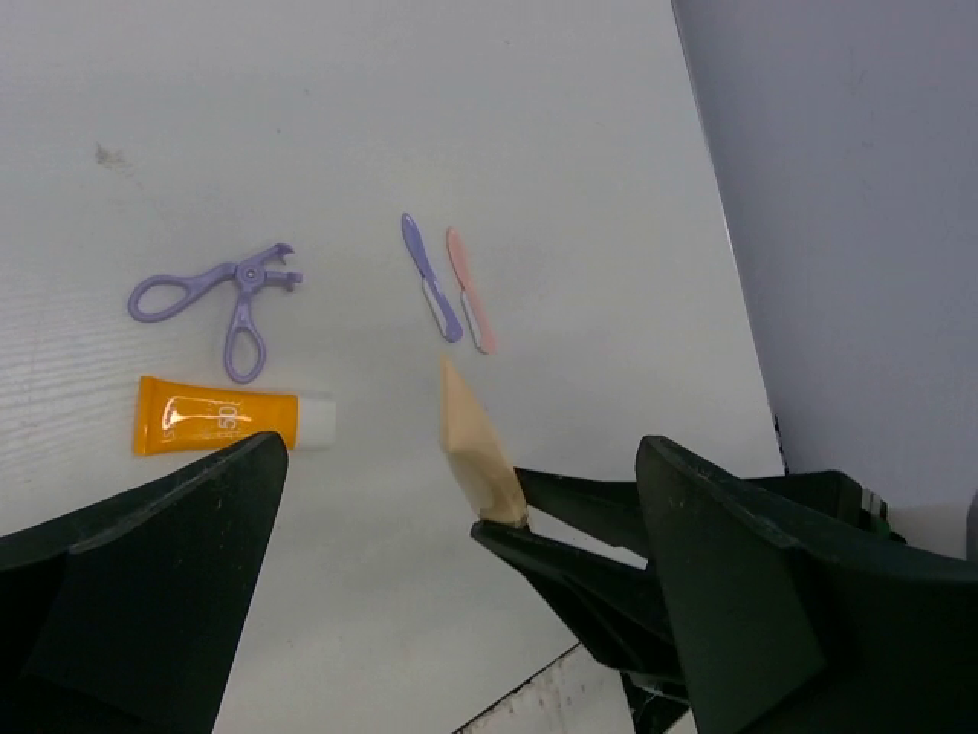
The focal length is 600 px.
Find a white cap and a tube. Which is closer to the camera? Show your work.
White cap: pixel (317, 405), depth ≈ 40.1 cm
Tube: pixel (178, 416), depth ≈ 34.3 cm
Comparison: 34.3 < 40.1
Closer to the camera: tube
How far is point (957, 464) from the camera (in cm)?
63.1
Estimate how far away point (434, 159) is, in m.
0.477
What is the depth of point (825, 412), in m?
0.726
